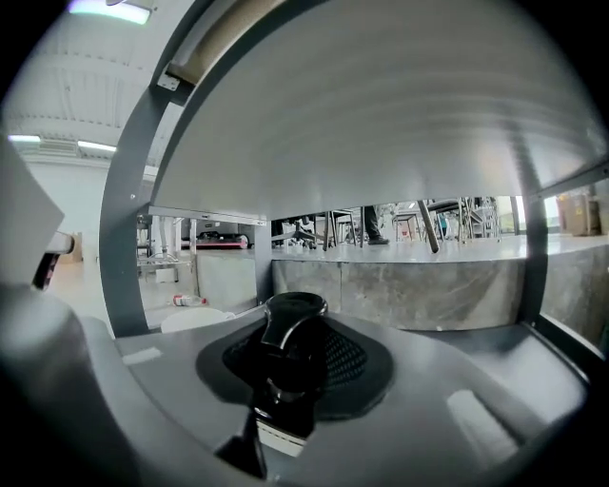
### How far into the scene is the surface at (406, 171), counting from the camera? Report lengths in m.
0.120 m.

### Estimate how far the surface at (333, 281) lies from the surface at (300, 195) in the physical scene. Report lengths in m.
0.214 m.

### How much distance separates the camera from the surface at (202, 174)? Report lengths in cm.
11.6 cm.

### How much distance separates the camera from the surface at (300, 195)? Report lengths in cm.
20.3 cm.

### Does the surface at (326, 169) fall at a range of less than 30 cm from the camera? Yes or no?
Yes.

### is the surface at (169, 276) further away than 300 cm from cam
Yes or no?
No.

